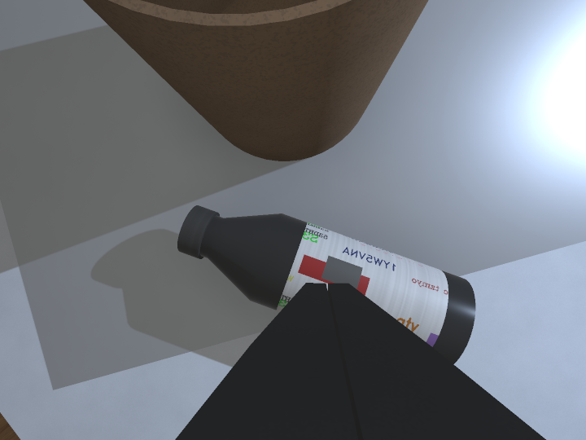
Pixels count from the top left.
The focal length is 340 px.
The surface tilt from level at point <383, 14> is 89°.
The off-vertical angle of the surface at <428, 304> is 72°.
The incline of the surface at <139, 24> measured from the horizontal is 90°.
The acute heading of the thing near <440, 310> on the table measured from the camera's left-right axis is 20°.
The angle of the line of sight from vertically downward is 2°.
